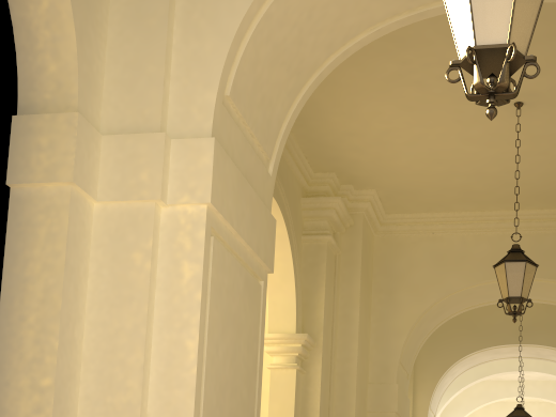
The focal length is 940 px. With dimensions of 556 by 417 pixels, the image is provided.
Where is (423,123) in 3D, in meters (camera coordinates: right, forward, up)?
(1.75, 11.66, 0.99)

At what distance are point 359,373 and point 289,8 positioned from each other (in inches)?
294

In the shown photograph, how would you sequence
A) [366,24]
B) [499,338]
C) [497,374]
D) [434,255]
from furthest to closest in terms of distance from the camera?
[497,374], [499,338], [434,255], [366,24]

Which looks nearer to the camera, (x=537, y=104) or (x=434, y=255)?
(x=537, y=104)

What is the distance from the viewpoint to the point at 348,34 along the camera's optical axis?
7466 millimetres

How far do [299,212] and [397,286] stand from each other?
90.9 inches

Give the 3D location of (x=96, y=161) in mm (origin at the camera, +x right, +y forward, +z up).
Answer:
(-1113, 6081, 264)

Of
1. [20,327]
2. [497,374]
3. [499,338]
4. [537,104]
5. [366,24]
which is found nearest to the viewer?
[20,327]

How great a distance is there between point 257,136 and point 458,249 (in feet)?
25.9

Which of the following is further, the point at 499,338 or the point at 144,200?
the point at 499,338

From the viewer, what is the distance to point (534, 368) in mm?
22782

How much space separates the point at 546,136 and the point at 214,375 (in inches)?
281

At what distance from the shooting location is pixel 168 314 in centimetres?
580

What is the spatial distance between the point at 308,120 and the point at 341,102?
637 mm

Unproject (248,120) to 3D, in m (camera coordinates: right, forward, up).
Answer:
(-0.20, 6.81, 0.58)

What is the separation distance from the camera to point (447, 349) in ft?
60.0

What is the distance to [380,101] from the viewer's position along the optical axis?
11.2 meters

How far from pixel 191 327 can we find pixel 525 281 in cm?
548

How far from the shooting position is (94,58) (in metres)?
6.26

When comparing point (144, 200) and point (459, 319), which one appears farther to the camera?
point (459, 319)

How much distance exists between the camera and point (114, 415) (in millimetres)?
5549

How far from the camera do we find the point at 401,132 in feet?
39.1

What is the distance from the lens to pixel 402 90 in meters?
10.9
